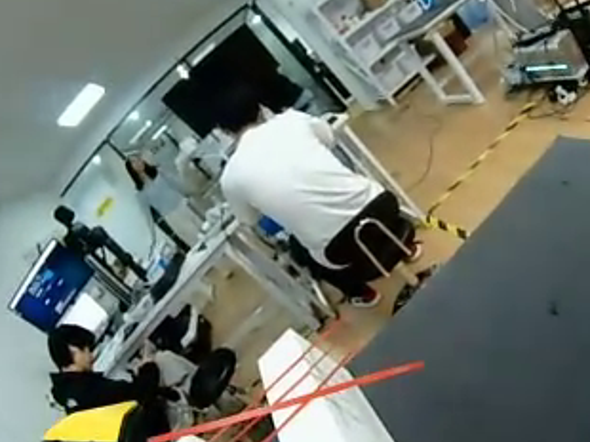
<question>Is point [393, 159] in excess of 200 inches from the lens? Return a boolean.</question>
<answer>False</answer>
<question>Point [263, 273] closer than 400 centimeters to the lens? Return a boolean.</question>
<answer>True</answer>
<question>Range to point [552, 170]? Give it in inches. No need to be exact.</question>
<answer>19 inches</answer>
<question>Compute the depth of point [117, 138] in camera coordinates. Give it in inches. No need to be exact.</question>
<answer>224 inches</answer>
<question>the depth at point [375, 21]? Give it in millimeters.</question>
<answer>4177 millimeters</answer>
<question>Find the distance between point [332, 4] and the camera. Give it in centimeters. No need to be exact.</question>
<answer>415 centimeters</answer>
